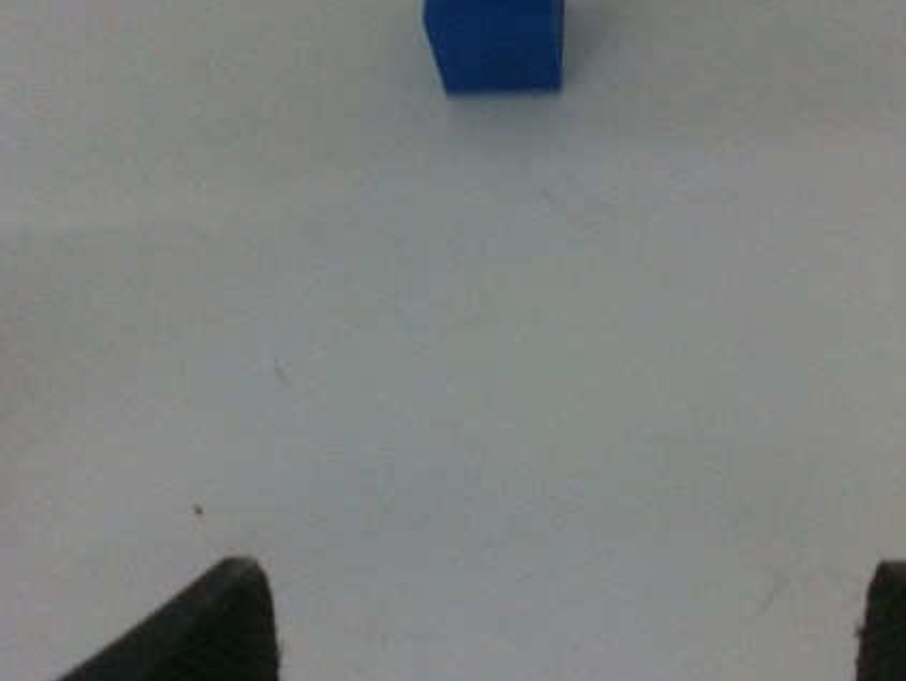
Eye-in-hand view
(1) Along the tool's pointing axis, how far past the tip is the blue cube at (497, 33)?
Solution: 29.4cm
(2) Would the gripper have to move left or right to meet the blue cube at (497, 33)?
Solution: left
